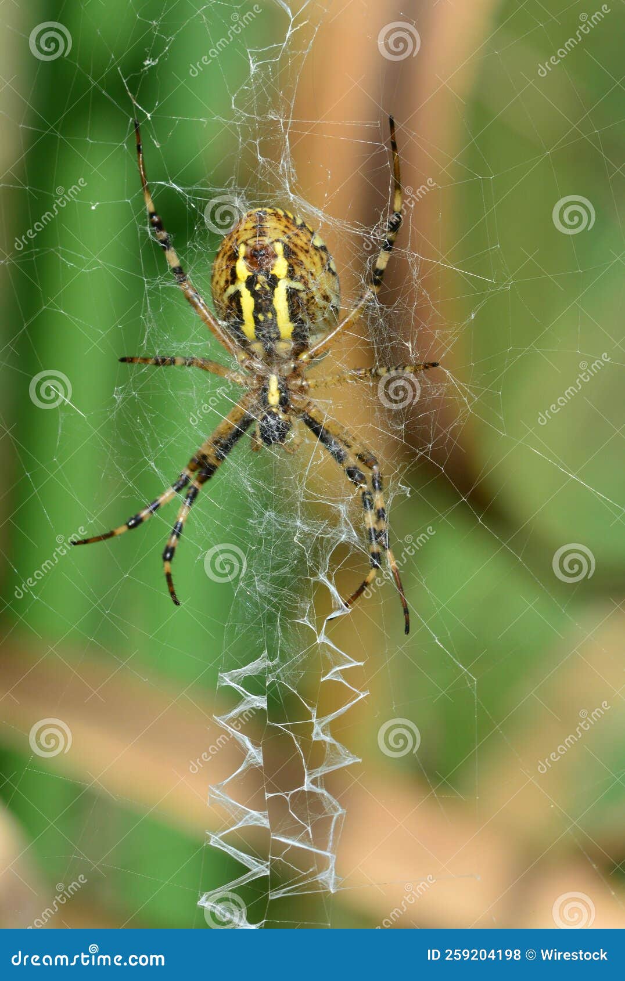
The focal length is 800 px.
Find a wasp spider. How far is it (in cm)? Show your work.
Location: (277, 357)
Opposite edges: (266, 208), (344, 604)
Span in the image = √((344 - 266)² + (604 - 208)²) = 404 px
Physical span ≈ 2.5 cm
Distance from the camera = focal length × physical span / span in the image = 800 × 2.5 / 404 = 5.0 cm
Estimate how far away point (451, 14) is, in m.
0.049
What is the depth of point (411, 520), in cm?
5.3
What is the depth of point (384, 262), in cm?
4.9
